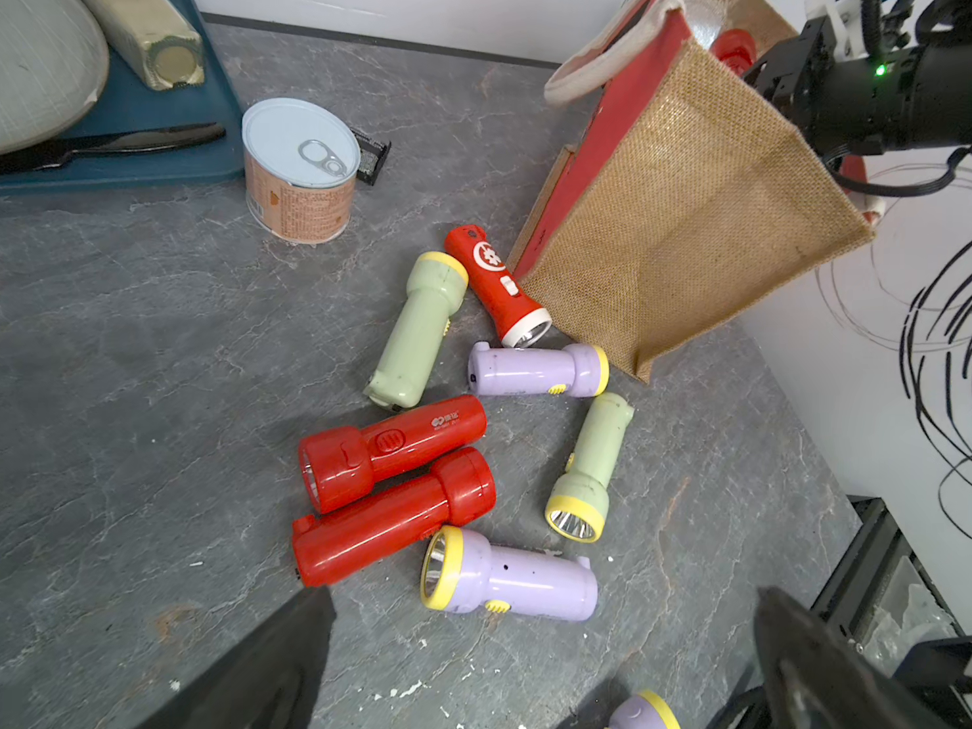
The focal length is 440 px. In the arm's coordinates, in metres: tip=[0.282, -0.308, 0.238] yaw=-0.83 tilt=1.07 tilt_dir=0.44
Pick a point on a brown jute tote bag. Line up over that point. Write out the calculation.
Brown jute tote bag: at (687, 227)
Going straight down, the gripper lands at: (365, 618)
Offset right in the image ≈ 0.175 m
Offset up in the image ≈ 0.255 m
Image right, in the arm's axes = (cos(yaw), sin(yaw)) = (cos(-0.83), sin(-0.83)) = (0.675, -0.738)
Image up, in the arm's axes = (-sin(yaw), cos(yaw)) = (0.738, 0.675)
Move = offset right · image right + offset up · image up = 0.175 · (0.675, -0.738) + 0.255 · (0.738, 0.675) = (0.306, 0.043) m
Target = tip + move = (0.282, -0.308) + (0.306, 0.043) = (0.588, -0.265) m
Distance to move = √(0.306² + 0.043²) = 0.309 m
Already lined up (within 0.02 m)? 0.309 ≥ 0.02, so no
